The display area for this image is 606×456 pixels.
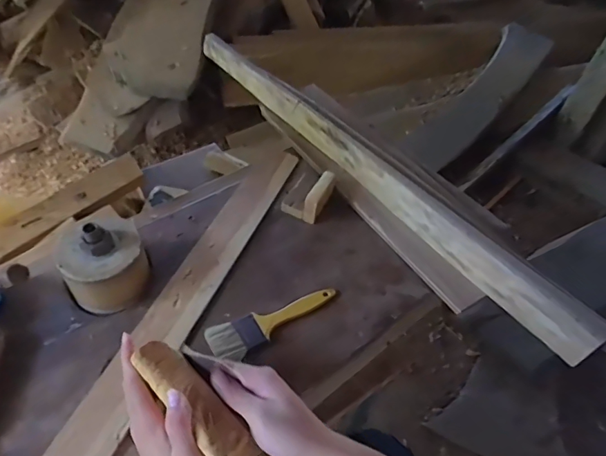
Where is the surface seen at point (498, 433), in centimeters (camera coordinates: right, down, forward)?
(54.6, 57.5, 127.1)

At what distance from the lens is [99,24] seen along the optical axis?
2.115m

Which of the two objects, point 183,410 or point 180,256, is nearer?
point 183,410

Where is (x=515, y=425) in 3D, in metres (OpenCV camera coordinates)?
(0.601, 0.561, 1.290)

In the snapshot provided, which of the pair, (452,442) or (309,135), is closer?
(309,135)

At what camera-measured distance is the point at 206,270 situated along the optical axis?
620mm

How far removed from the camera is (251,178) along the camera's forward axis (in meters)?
0.748

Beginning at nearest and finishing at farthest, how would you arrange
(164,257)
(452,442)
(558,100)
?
(164,257), (452,442), (558,100)

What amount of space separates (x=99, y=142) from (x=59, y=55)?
29.52 inches

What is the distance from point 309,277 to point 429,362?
909 millimetres

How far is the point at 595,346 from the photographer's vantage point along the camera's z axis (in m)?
0.544

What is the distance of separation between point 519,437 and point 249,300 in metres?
1.063

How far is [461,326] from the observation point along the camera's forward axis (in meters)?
1.411

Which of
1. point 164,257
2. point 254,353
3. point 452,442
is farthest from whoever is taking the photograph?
point 452,442

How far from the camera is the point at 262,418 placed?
410mm

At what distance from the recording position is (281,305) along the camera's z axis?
60.5 cm

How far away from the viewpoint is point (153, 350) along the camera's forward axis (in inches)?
16.91

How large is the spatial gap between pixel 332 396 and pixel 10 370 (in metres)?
0.401

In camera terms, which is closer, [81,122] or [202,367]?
[202,367]

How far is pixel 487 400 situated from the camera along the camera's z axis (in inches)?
52.43

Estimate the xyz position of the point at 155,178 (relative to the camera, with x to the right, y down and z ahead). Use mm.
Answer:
(-291, -97, 895)

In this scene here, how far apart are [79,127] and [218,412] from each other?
1519mm

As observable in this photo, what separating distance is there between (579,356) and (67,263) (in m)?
0.628
